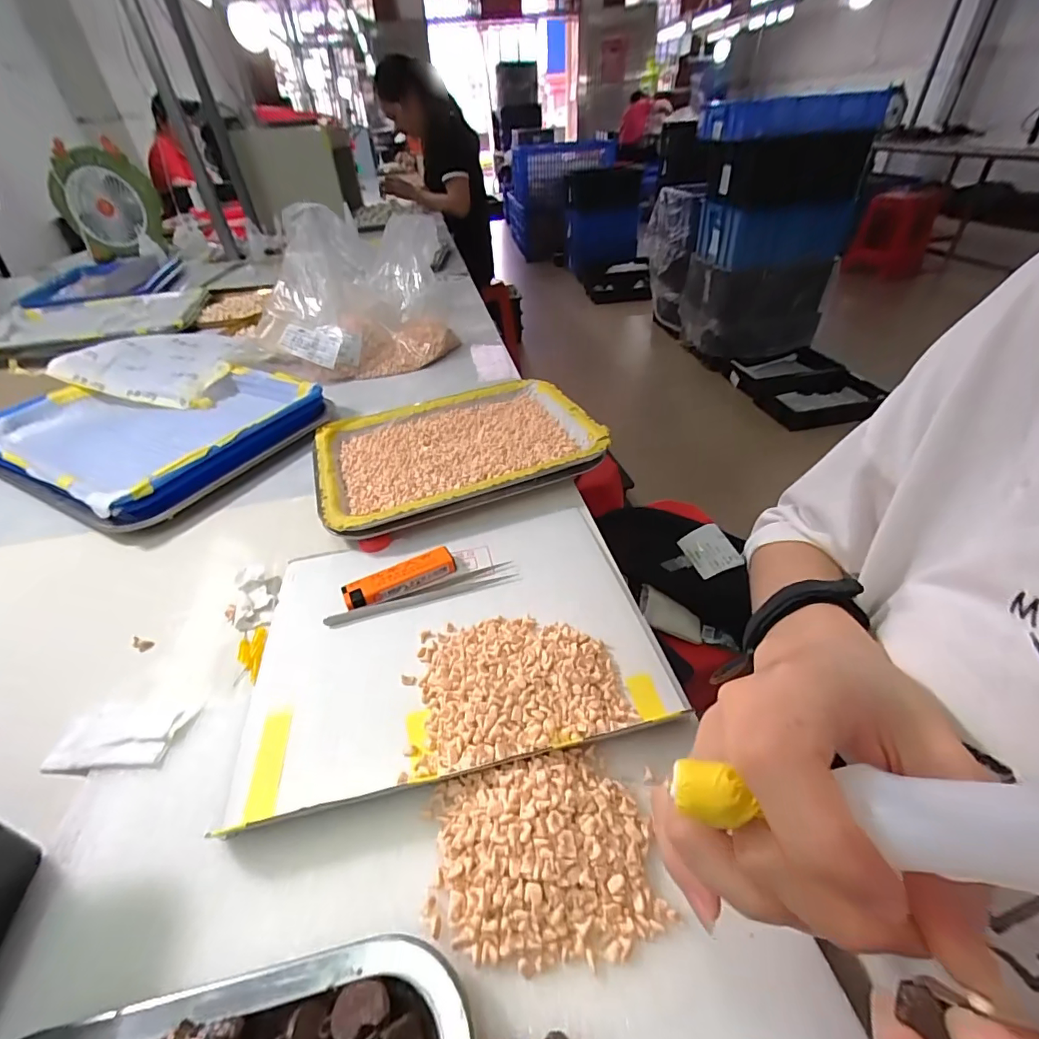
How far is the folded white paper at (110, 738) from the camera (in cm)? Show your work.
Edges: (41, 771), (200, 706)
Real size ≈ 9.9 cm
Size in the image = √((200 - 41)² + (771 - 706)²) = 172 px
Focal length ≈ 480 px
Distance = focal length × real size / size in the image = 480 × 9.9 / 172 = 27.6 cm
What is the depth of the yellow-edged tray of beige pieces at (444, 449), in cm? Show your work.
Edges: (316, 509), (603, 426)
Real size ≈ 29.4 cm
Size in the image = √((603 - 316)² + (509 - 426)²) = 299 px
Distance = focal length × real size / size in the image = 480 × 29.4 / 299 = 47.2 cm
